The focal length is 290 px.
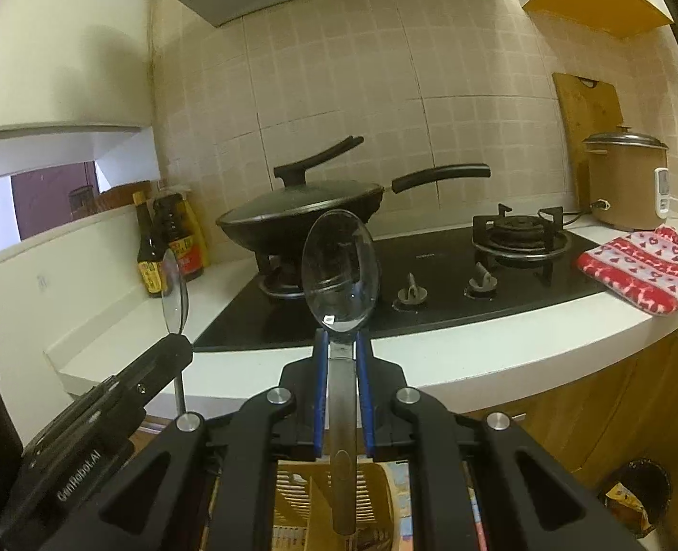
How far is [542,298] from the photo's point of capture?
1.022 feet

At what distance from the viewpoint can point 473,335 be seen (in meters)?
0.294

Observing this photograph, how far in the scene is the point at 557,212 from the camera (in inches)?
18.61

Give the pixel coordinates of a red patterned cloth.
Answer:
(639, 270)

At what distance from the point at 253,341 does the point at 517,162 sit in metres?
0.819

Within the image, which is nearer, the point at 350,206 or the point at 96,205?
the point at 350,206

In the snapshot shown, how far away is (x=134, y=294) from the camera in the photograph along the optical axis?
621 millimetres

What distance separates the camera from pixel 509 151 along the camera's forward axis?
26.81 inches

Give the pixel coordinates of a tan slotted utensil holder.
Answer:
(292,507)

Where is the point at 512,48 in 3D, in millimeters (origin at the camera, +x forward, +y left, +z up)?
(555, -517, 676)

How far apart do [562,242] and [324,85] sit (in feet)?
2.277

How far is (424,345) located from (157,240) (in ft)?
2.196

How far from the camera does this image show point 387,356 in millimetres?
297

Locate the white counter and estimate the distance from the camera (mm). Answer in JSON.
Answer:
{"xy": [439, 355], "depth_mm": 279}

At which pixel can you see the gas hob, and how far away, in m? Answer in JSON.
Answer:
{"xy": [439, 265], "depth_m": 0.489}

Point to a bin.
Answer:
(634, 498)

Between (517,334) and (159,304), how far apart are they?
2.325 ft

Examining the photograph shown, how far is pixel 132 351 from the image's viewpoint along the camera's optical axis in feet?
1.310

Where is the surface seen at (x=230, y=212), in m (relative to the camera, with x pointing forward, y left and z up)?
(0.505, 0.201, 0.114)

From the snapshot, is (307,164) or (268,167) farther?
(268,167)

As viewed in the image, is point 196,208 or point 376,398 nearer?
point 376,398

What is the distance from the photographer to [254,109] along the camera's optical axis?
0.709 meters

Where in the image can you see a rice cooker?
[622, 184]
